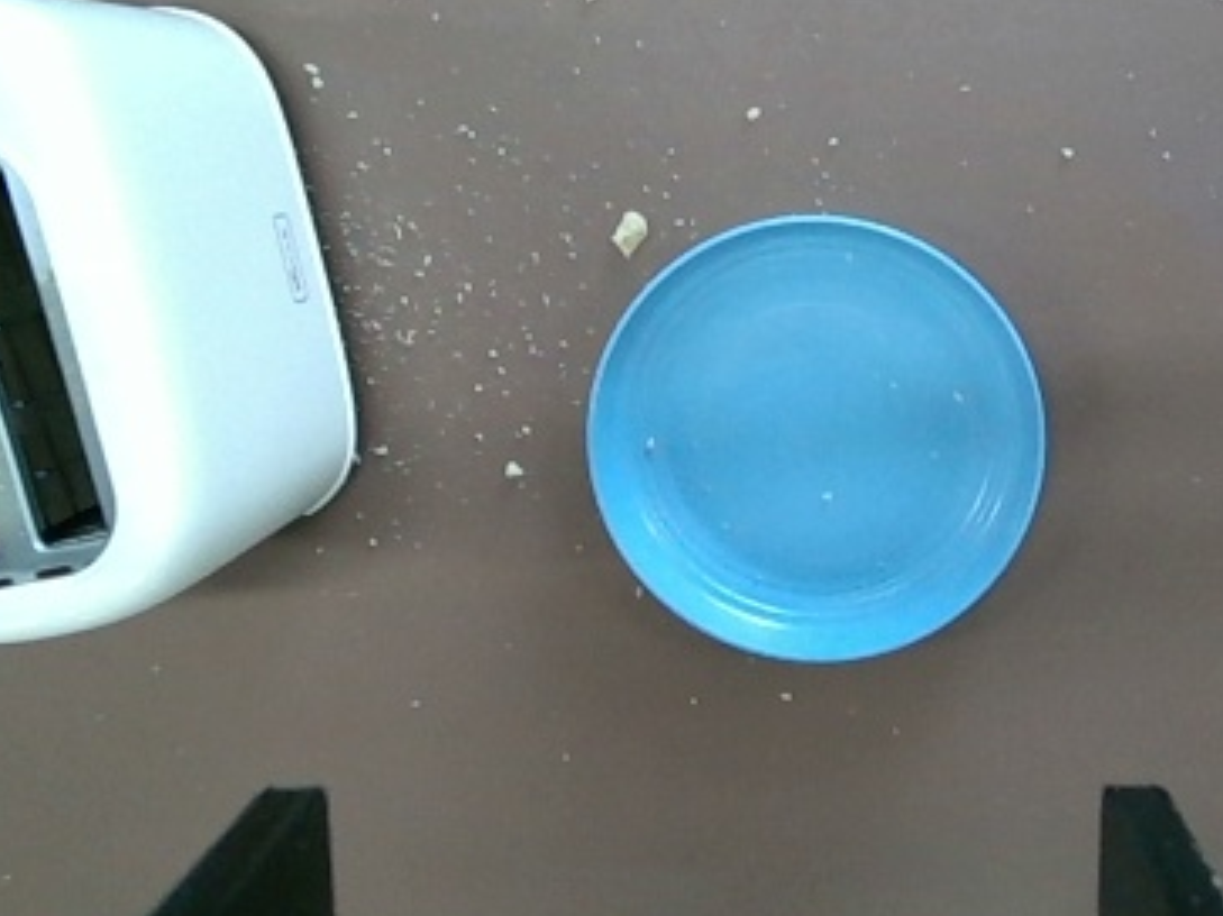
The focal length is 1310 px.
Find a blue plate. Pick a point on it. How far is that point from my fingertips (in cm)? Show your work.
Where the fingertips would meet: at (721, 814), depth ≈ 16.4 cm
Blue plate: at (817, 422), depth ≈ 58.1 cm
Ahead = object depth - fingertip depth = 58.1 - 16.4 = 41.7 cm
Right of the fingertips ≈ 1.7 cm
Down from the fingertips ≈ -1.7 cm
Straight-line distance = √(ahead² + right² + down²) = √(41.7² + 1.7² + (-1.7)²) = 41.8 cm
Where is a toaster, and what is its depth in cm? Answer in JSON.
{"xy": [75, 163], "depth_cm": 42.3}
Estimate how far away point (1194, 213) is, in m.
0.566
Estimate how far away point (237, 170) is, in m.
0.513
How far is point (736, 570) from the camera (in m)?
0.592
